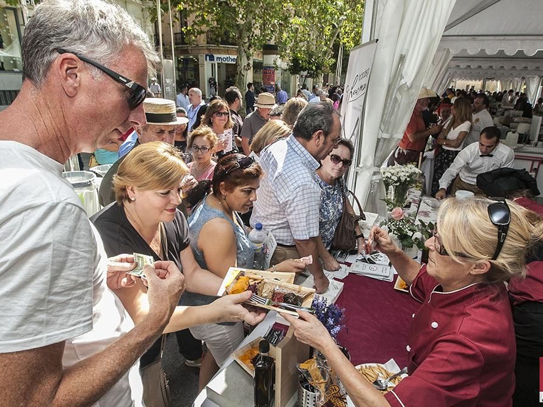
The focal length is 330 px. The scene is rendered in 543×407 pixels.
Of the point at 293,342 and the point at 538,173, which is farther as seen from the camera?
the point at 538,173

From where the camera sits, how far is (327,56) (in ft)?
80.5

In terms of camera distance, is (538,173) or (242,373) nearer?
(242,373)

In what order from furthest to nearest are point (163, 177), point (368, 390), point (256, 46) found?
point (256, 46) → point (163, 177) → point (368, 390)

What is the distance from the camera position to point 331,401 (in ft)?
4.87

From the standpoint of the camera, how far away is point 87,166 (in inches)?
297

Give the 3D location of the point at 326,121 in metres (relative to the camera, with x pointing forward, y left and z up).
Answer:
(2.61, -0.43, 0.65)

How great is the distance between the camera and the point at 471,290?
1.44 m

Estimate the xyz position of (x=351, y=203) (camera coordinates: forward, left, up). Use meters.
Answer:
(3.82, -0.93, 0.00)

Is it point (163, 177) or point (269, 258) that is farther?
point (269, 258)

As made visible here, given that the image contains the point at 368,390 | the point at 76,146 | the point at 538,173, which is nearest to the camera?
the point at 76,146

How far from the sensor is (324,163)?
2917mm

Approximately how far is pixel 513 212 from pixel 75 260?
1.65m

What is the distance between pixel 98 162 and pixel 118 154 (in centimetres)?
93

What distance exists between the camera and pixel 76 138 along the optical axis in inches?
38.2

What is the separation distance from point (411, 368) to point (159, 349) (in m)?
1.37

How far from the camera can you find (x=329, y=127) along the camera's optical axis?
261 cm

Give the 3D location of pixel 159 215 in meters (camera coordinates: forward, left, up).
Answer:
(1.90, 0.63, -0.07)

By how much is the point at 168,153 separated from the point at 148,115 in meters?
1.84

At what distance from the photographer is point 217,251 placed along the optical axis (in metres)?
2.18

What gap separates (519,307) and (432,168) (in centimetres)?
472

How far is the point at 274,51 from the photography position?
96.8ft

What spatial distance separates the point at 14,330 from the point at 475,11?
6070mm
